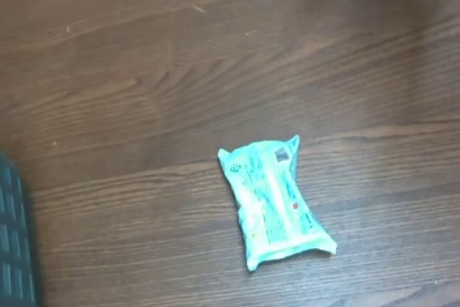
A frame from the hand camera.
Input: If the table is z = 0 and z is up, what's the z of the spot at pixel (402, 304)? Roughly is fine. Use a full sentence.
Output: The spot at pixel (402, 304) is 0 inches above the table.
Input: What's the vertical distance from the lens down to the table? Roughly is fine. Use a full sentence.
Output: The lens's height over the table is 16 inches.
